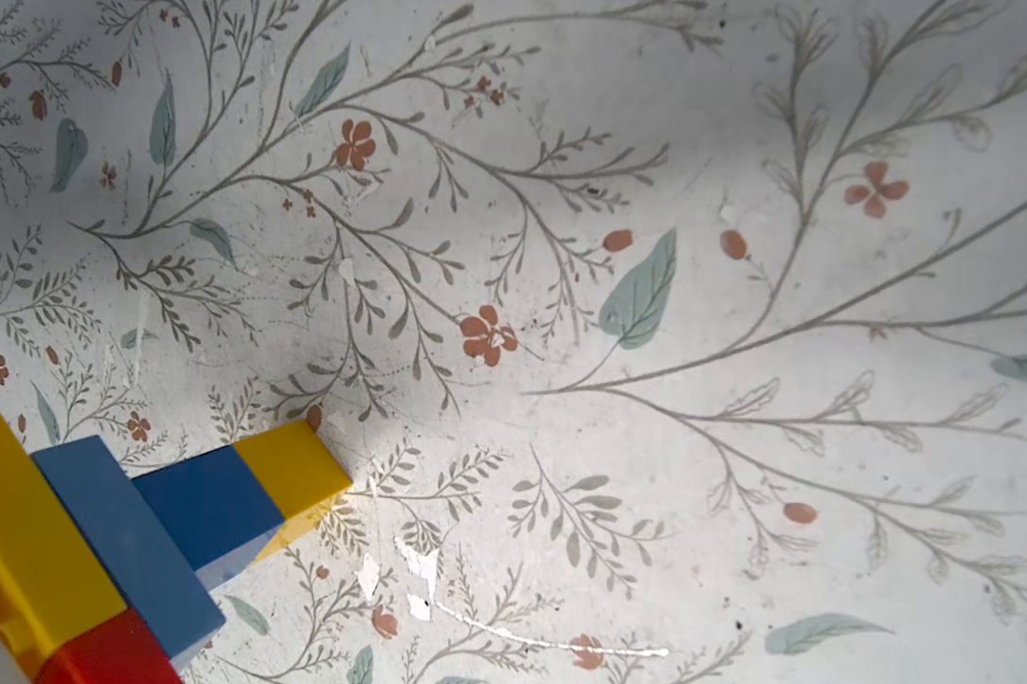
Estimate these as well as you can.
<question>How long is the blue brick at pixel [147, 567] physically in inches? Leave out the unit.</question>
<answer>2.5</answer>
